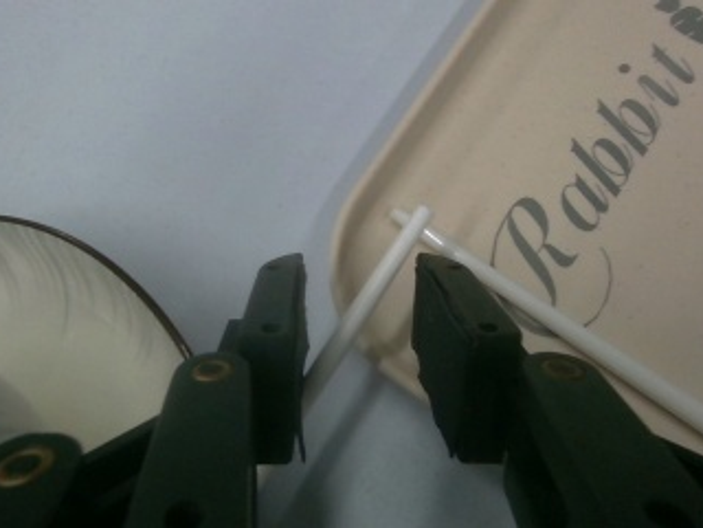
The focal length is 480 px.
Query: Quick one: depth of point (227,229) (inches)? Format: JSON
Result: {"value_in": 5.6}
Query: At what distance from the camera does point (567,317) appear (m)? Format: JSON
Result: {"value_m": 0.122}
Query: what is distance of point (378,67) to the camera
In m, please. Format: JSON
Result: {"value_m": 0.149}
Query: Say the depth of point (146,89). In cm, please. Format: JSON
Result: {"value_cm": 15.8}
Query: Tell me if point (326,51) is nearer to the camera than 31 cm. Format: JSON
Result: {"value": true}
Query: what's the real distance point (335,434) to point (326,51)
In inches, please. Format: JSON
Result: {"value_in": 4.6}
